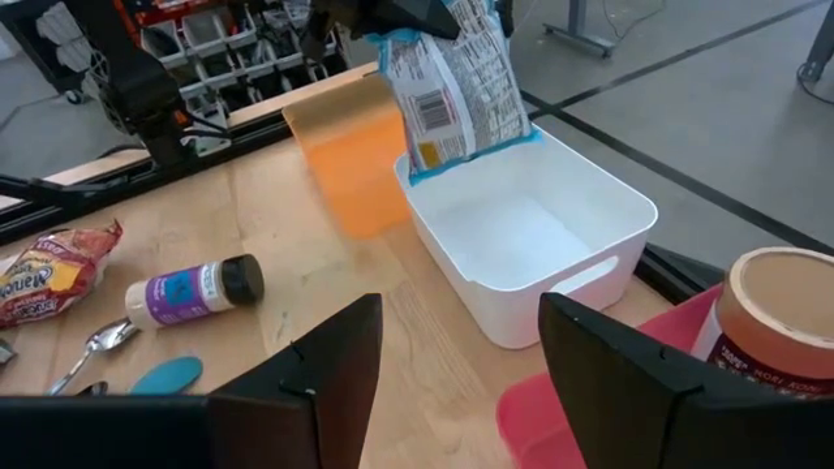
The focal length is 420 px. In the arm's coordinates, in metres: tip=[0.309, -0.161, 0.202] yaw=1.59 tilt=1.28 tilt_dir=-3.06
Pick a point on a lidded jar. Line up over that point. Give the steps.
Lidded jar: pixel (782, 313)
Going straight down, the gripper lands: below the image
Offset right in the image ≈ 0.138 m
Offset up in the image ≈ 0.051 m
Image right, in the arm's axes = (cos(yaw), sin(yaw)) = (cos(1.59), sin(1.59)) = (-0.019, 1.000)
Image up, in the arm's axes = (-sin(yaw), cos(yaw)) = (-1.000, -0.019)
Move = offset right * image right + offset up * image up = 0.138 * (-0.019, 1.000) + 0.051 * (-1.000, -0.019) = (-0.054, 0.137) m
New position = tip + move = (0.309, -0.161) + (-0.054, 0.137) = (0.255, -0.024) m
Distance to move = sqrt((-0.054)^2 + 0.137^2) = 0.147 m
Lined up to begin with (within 0.02 m)? 0.147 >= 0.02, so no
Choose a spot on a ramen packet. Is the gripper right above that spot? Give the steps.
Ramen packet: pixel (455, 85)
Going straight down, the gripper lands: below the image
Offset right in the image ≈ 0.012 m
Offset up in the image ≈ 0.241 m
Image right, in the arm's axes = (cos(yaw), sin(yaw)) = (cos(1.59), sin(1.59)) = (-0.019, 1.000)
Image up, in the arm's axes = (-sin(yaw), cos(yaw)) = (-1.000, -0.019)
Move = offset right * image right + offset up * image up = 0.012 * (-0.019, 1.000) + 0.241 * (-1.000, -0.019) = (-0.241, 0.007) m
New position = tip + move = (0.309, -0.161) + (-0.241, 0.007) = (0.068, -0.154) m
Distance to move = sqrt((-0.241)^2 + 0.007^2) = 0.241 m
Lined up (within 0.02 m)? 0.241 >= 0.02, so no
